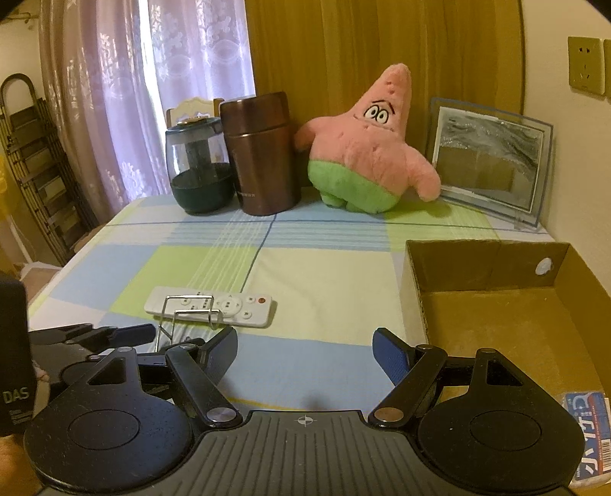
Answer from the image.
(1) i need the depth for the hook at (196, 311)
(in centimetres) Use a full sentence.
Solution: The range from the camera to the hook at (196, 311) is 27.2 cm.
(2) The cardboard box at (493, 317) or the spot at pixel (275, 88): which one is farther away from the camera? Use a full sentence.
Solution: Comparing the cardboard box at (493, 317) with the spot at pixel (275, 88), the object at greater depth is the spot at pixel (275, 88).
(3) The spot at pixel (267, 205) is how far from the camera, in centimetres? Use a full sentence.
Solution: The spot at pixel (267, 205) lies at roughly 44.7 cm from the camera.
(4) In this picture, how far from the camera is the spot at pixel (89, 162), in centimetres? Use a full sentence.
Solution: From the viewpoint of this photo, the spot at pixel (89, 162) is 140.2 cm away.
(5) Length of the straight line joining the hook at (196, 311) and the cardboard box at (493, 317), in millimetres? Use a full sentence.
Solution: Going straight from the hook at (196, 311) to the cardboard box at (493, 317) covers 300 mm.
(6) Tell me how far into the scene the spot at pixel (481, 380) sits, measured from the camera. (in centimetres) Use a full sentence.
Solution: The depth of the spot at pixel (481, 380) is 6.5 cm.
